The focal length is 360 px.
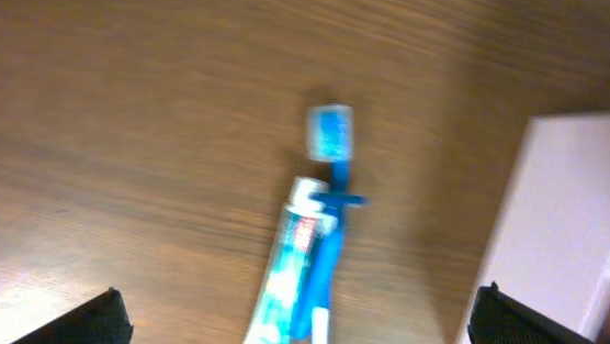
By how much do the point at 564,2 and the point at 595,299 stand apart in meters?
0.194

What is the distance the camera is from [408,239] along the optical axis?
0.845 ft

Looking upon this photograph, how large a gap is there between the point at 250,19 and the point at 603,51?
9.58 inches

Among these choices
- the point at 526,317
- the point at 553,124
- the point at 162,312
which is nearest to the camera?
the point at 526,317

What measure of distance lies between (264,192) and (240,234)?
0.115 ft

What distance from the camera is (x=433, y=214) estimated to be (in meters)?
0.256

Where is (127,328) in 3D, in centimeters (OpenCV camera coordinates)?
(-4.8, 4.3, 9.5)

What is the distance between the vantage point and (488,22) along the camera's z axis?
243 millimetres

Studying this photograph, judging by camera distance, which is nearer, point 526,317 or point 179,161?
point 526,317

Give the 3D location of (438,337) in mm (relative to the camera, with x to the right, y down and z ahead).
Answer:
(101, 126, 266)

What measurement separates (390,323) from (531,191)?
0.136 metres

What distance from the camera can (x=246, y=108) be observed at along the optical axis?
0.246 metres

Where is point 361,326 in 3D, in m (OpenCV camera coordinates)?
(0.042, 0.116, 0.264)

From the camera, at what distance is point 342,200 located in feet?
0.757

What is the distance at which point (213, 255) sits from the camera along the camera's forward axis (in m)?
0.255

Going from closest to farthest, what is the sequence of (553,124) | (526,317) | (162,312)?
(526,317)
(553,124)
(162,312)

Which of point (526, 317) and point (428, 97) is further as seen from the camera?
point (428, 97)

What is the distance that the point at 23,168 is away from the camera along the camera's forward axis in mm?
246

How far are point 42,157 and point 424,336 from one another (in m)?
0.306

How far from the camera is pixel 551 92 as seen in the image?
0.249 metres

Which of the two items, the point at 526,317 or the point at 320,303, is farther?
the point at 320,303

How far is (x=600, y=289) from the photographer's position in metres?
0.167

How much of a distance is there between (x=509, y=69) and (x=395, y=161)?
0.328 feet
